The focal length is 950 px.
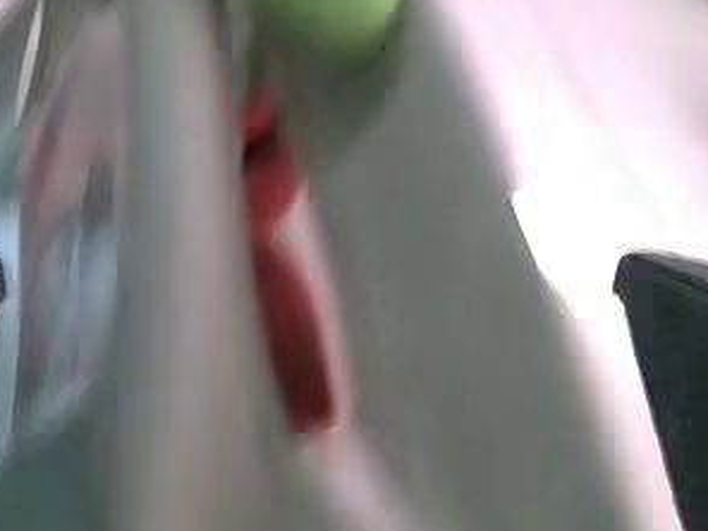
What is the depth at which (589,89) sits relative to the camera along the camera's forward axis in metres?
0.518

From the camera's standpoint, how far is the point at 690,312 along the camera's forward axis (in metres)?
0.094

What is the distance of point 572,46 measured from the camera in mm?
544

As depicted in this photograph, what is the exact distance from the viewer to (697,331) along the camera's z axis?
0.092 m

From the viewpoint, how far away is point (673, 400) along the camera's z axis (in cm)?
9.7

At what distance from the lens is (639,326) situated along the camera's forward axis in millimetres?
106

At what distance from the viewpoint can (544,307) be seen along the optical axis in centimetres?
13.7

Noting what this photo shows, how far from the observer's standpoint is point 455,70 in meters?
0.160
